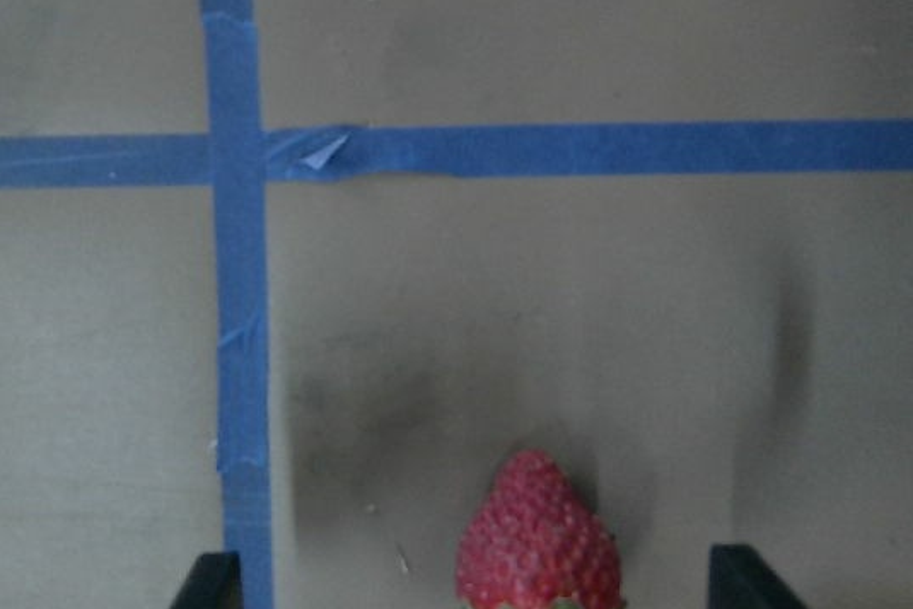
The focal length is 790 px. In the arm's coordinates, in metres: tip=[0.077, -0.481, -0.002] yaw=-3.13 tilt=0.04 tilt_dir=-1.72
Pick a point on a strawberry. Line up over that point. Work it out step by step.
Strawberry: pixel (538, 562)
Going straight down, the gripper lands at: (470, 569)
Gap right in the image ≈ 0.011 m
Gap up in the image ≈ 0.010 m
Image right, in the arm's axes = (cos(yaw), sin(yaw)) = (cos(-3.13), sin(-3.13)) = (-1.000, -0.012)
Image up, in the arm's axes = (-sin(yaw), cos(yaw)) = (0.012, -1.000)
Move = gap right × image right + gap up × image up = 0.011 × (-1.000, -0.012) + 0.010 × (0.012, -1.000) = (-0.011, -0.010) m
New position = tip + move = (0.077, -0.481) + (-0.011, -0.010) = (0.066, -0.491) m
Distance to move = √((-0.011)² + (-0.010)²) = 0.015 m
Lined up before moving (within 0.02 m)? 0.015 < 0.02, so yes
